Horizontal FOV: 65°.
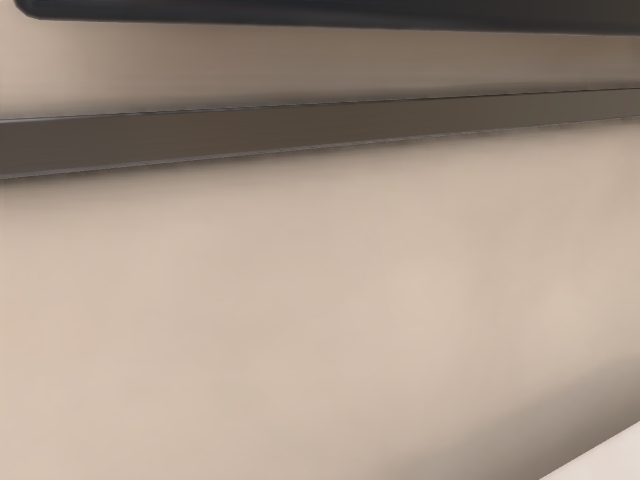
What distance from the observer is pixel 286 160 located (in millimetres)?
356

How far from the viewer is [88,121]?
0.27 meters

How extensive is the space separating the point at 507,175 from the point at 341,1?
0.26 m

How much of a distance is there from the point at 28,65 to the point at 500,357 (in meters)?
0.47

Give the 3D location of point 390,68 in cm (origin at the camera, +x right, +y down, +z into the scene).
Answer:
(5.4, -13.1, 38.4)

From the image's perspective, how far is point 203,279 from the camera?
343 millimetres

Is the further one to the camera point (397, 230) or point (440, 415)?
point (440, 415)

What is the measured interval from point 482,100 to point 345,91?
0.12m

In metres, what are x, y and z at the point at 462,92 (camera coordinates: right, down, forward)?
(0.120, -0.124, 0.424)

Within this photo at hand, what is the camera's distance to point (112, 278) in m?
0.31

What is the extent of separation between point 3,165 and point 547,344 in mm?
527

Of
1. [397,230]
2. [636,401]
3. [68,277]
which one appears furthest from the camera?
[636,401]

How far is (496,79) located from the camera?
44.0 cm

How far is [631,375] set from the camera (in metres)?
0.65

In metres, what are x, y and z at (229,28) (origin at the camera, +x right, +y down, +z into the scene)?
(-0.058, -0.134, 0.320)

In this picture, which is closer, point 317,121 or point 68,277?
point 68,277

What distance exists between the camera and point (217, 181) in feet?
1.10

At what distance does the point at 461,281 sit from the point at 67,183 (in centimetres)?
33.6

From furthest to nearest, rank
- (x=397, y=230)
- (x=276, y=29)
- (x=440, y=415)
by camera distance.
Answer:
(x=440, y=415) > (x=397, y=230) > (x=276, y=29)

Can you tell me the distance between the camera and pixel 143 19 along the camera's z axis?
237 millimetres

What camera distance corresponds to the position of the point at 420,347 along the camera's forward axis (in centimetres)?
45.6

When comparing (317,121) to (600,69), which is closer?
(317,121)

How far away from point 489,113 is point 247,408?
30.5cm
